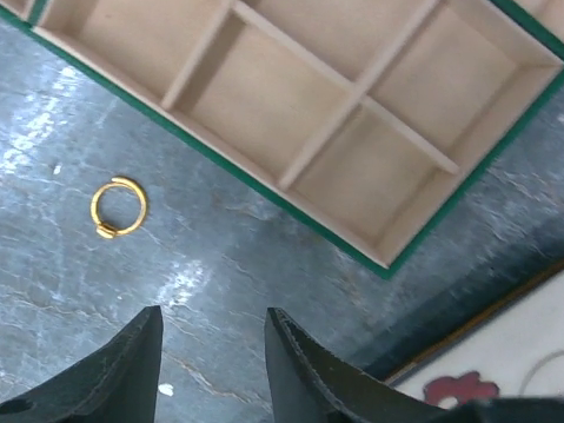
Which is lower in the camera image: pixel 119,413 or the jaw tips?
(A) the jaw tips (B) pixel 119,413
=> (B)
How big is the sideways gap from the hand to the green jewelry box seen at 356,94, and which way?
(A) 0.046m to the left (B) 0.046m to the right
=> (B)
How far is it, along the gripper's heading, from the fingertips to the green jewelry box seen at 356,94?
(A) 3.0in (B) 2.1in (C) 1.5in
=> (B)
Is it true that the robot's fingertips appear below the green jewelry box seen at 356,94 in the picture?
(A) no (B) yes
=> (B)
